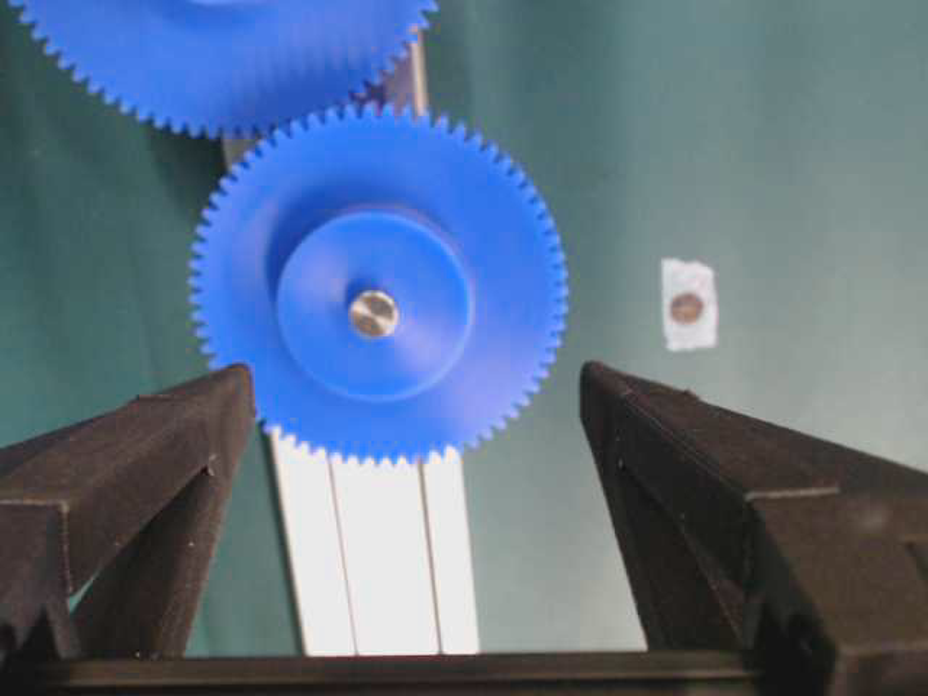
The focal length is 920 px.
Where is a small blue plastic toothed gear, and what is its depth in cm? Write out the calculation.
Location: (398, 218)
Edge pixels: (192, 283), (566, 283)
Span in the image = 566 − 192 = 374 px
True span ≈ 10.0 cm
Distance from the camera = focal length × true span ÷ span in the image = 920 × 10.0 ÷ 374 = 24.6 cm
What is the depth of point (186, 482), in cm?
13.4
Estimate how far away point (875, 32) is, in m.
0.289
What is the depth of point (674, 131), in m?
0.300
